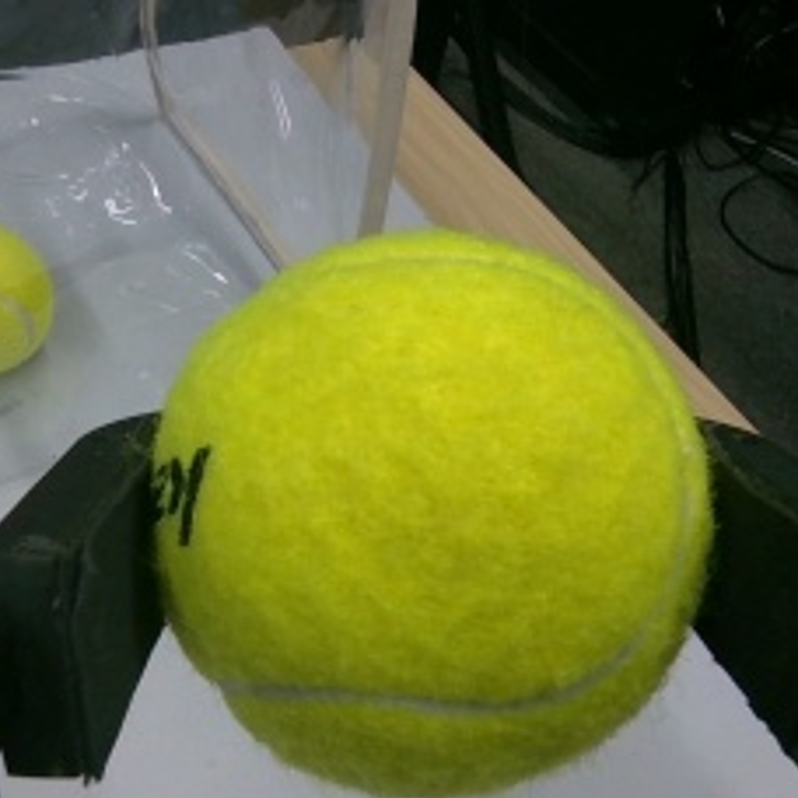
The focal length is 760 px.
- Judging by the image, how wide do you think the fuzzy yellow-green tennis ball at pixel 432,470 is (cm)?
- 5.9 centimeters
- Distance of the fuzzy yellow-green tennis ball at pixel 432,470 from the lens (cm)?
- 7.1 centimeters
